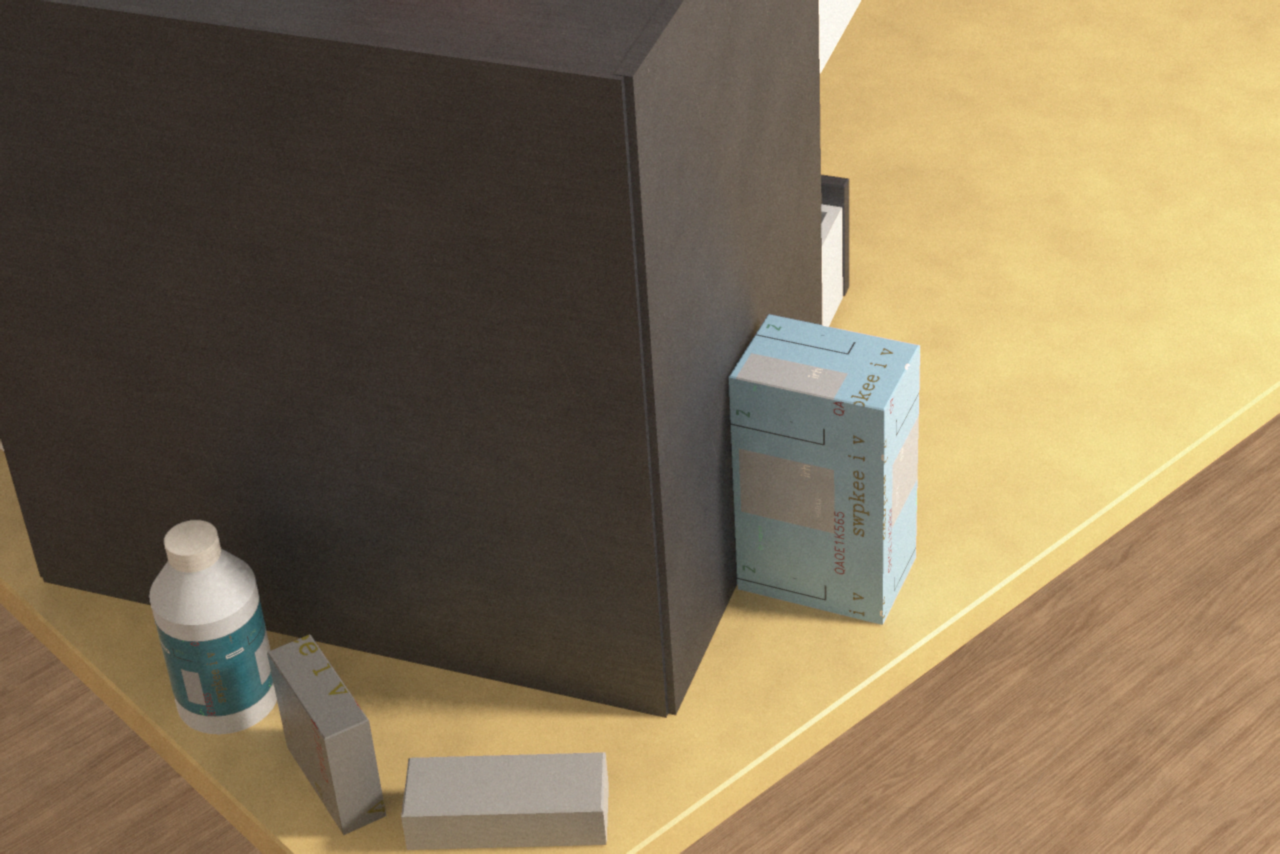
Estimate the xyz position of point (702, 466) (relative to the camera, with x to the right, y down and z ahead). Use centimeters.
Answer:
(3.6, 2.3, 139.0)

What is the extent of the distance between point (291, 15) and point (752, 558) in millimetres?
462

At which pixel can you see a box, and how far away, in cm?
[825,466], 141.6 cm

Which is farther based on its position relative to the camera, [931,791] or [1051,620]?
[1051,620]

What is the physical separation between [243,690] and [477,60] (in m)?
0.441

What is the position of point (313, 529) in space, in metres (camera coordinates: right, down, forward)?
(-0.192, 0.060, 1.431)

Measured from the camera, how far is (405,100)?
1206 mm

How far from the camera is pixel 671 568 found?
1365 millimetres

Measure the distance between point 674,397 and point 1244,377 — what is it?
512 millimetres

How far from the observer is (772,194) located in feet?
4.699

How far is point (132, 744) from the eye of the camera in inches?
99.71

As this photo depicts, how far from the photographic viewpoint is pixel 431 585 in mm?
1426

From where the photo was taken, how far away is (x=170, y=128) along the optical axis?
1.272 metres

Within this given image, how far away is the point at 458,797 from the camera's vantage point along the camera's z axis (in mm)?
1348

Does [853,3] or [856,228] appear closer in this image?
[853,3]

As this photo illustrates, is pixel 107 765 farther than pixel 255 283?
Yes

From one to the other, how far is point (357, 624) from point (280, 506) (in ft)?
0.308

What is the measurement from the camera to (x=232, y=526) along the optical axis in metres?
1.454

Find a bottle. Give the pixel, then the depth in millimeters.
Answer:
(212, 633), 1387 millimeters
